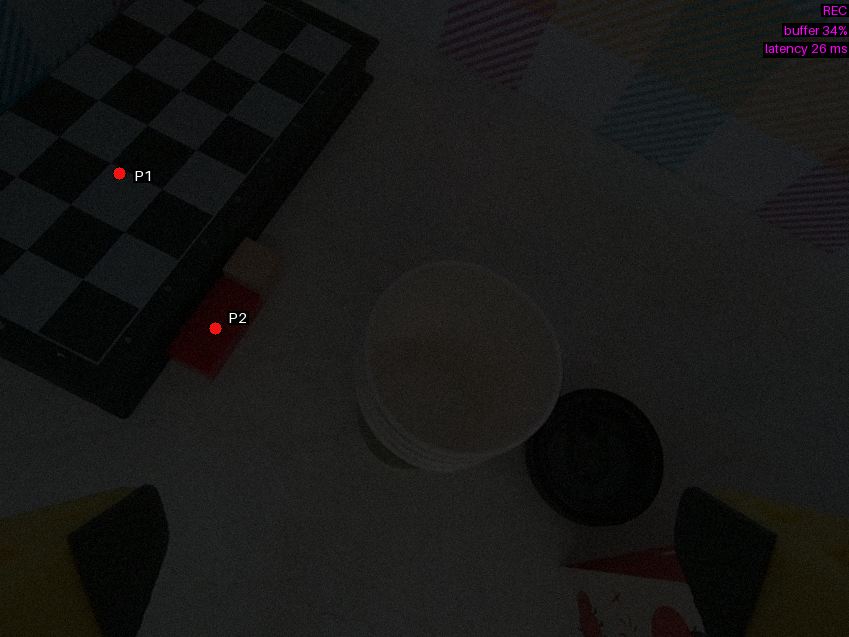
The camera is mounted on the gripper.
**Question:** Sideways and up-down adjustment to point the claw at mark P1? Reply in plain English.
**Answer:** Needs 202mm to the left and 8mm up to point at mark P1.

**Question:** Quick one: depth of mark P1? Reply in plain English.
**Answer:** Approximately 351mm.

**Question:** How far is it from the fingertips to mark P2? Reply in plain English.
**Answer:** The fingertips are 288mm from mark P2.

